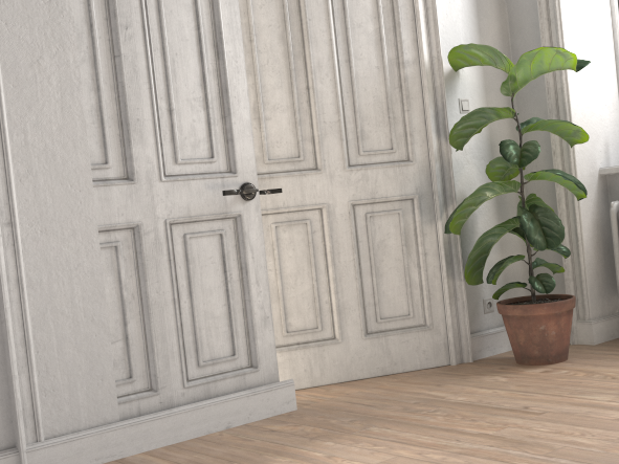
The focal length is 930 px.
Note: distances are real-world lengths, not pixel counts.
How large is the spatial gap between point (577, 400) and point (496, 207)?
1.59 m

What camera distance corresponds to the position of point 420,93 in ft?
15.6

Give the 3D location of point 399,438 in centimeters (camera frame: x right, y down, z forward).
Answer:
(33, 77, 343)

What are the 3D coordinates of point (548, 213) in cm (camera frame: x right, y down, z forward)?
(116, -9, 446)

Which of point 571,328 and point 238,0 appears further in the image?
point 571,328

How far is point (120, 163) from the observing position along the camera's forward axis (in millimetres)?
3746

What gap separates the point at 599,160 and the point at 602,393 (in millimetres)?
1698

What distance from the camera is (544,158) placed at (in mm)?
5076

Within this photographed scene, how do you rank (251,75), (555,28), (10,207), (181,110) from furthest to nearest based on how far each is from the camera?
(555,28)
(251,75)
(181,110)
(10,207)

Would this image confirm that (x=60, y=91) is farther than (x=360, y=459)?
Yes

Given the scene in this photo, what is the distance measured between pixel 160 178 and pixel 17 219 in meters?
0.63

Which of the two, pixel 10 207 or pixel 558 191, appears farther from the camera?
pixel 558 191

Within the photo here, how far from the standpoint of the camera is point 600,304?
16.4ft

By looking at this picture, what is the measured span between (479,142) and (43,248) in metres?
2.49

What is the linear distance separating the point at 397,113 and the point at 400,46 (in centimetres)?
34

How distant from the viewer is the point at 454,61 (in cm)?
479

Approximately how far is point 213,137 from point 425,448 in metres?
1.62

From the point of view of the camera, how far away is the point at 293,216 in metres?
4.61

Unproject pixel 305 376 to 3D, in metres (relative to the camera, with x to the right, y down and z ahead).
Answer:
(-0.02, 0.72, 4.60)

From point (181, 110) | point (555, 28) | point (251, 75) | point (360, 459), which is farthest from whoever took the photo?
point (555, 28)

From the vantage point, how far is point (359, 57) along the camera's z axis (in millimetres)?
4700

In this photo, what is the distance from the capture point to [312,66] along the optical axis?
182 inches

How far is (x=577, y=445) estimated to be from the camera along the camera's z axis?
306 cm
